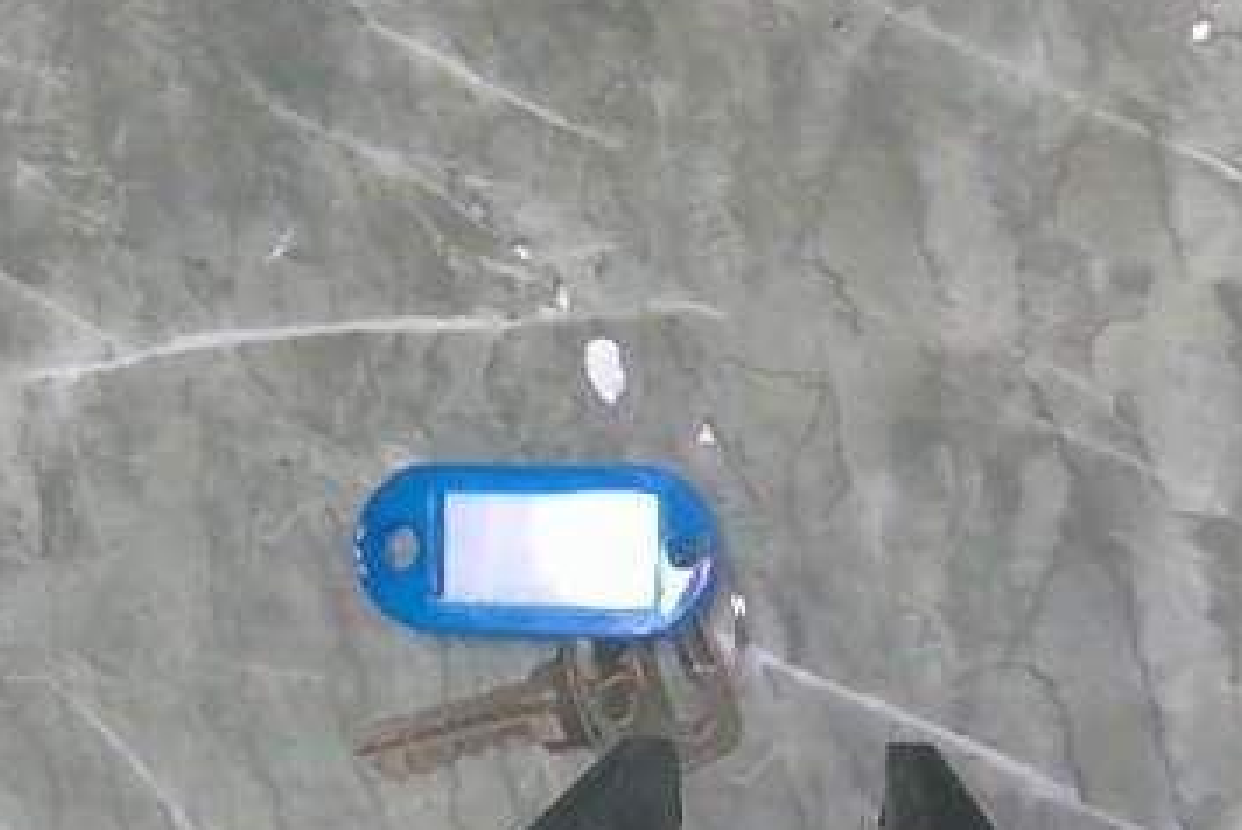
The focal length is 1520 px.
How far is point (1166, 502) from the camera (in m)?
0.184
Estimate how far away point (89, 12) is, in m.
0.198
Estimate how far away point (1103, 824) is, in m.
0.192
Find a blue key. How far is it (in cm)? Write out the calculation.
Location: (509, 548)
Edge pixels: (358, 549), (715, 549)
Size in the image = 715 - 358 = 357 px
True size: about 4.8 cm
Distance = focal length * true size / size in the image = 1520 * 4.8 / 357 = 20.4 cm
